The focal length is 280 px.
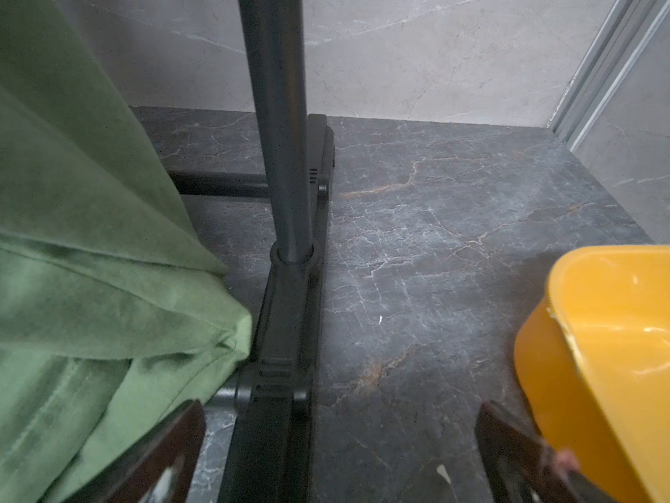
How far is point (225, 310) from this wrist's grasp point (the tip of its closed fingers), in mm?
80

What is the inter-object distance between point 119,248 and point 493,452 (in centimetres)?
14.8

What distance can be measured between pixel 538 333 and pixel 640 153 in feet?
1.13

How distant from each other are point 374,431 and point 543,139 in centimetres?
41.4

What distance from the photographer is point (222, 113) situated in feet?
1.28

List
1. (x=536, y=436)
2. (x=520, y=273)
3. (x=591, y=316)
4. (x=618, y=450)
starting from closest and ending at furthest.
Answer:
(x=536, y=436), (x=618, y=450), (x=591, y=316), (x=520, y=273)

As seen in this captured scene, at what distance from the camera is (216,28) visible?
0.36 m

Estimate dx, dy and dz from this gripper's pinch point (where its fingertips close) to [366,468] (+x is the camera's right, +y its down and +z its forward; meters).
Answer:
(0.012, 0.054, 0.049)

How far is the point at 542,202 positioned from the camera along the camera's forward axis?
0.944 ft

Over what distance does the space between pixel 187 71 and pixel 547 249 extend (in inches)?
18.80

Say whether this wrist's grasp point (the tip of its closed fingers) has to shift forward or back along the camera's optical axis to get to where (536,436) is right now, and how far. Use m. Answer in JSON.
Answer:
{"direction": "back", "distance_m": 0.023}

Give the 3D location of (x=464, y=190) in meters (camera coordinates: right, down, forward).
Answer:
(0.139, -0.062, 0.298)

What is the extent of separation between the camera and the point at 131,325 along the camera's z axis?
120mm

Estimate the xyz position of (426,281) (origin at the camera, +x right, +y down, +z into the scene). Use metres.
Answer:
(0.073, 0.022, 0.220)

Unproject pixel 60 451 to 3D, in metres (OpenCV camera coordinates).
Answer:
(-0.119, 0.081, 0.126)

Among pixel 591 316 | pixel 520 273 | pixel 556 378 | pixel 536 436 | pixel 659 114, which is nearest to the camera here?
pixel 536 436

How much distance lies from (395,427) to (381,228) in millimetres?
151

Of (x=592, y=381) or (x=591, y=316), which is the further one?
(x=591, y=316)

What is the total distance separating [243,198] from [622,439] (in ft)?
0.94

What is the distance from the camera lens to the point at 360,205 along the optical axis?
0.28 meters

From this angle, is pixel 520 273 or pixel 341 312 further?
pixel 520 273

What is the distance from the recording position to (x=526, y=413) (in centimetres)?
16.1

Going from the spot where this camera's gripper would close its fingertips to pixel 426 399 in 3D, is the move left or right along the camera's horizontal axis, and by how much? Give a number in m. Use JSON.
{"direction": "right", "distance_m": 0.051}

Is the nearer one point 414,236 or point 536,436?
point 536,436

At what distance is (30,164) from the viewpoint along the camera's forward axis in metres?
0.09

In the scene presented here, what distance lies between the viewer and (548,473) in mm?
66

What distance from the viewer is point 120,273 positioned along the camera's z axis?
0.11 meters
